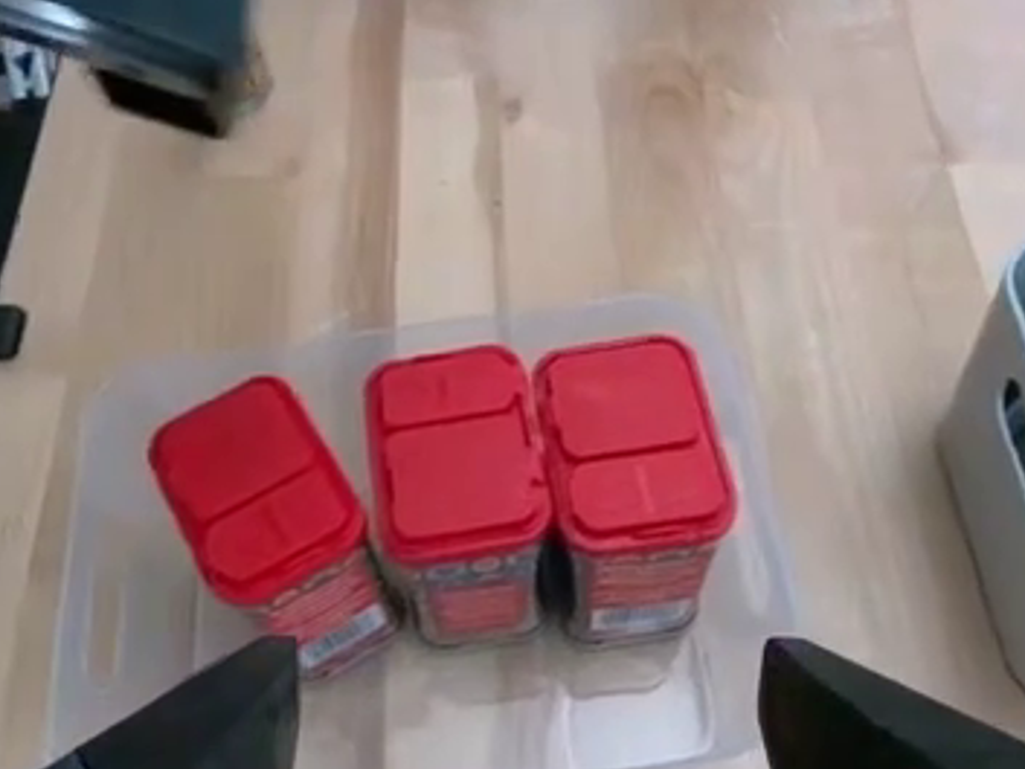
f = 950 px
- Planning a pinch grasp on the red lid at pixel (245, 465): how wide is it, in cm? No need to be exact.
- Maybe 5 cm.
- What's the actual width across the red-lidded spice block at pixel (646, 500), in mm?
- About 46 mm, judging by the image.
